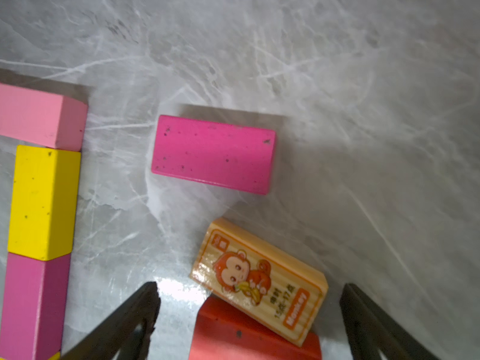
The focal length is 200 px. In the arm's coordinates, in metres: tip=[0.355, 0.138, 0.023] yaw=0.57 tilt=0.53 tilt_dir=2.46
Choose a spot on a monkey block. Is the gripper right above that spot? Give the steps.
Monkey block: at (260, 280)
Spot straight below the gripper: (251, 294)
Error right in the picture ≈ 0.004 m
Error up in the picture ≈ 0.007 m
Picture right, in the arm's axes = (cos(yaw), sin(yaw)) = (cos(0.57), sin(0.57)) = (0.842, 0.540)
Picture up, in the arm's axes = (-sin(yaw), cos(yaw)) = (-0.540, 0.842)
Move = error right · picture right + error up · picture up = 0.004 · (0.842, 0.540) + 0.007 · (-0.540, 0.842) = (0.000, 0.008) m
Target = tip + move = (0.355, 0.138) + (0.000, 0.008) = (0.355, 0.146) m
Length of the move = √(0.000² + 0.008²) = 0.008 m
Lined up (within 0.02 m)? 0.008 < 0.02, so yes
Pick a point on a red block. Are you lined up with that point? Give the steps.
Red block: at (229, 330)
Spot straight below the gripper: (251, 294)
Error right in the picture ≈ -0.011 m
Error up in the picture ≈ -0.018 m
Picture right, in the arm's axes = (cos(yaw), sin(yaw)) = (cos(0.57), sin(0.57)) = (0.842, 0.540)
Picture up, in the arm's axes = (-sin(yaw), cos(yaw)) = (-0.540, 0.842)
Move = error right · picture right + error up · picture up = -0.011 · (0.842, 0.540) + (-0.018) · (-0.540, 0.842) = (0.000, -0.021) m
Target = tip + move = (0.355, 0.138) + (0.000, -0.021) = (0.355, 0.117) m
Length of the move = √(0.000² + (-0.021)²) = 0.021 m
Lined up (within 0.02 m)? 0.021 ≥ 0.02, so no
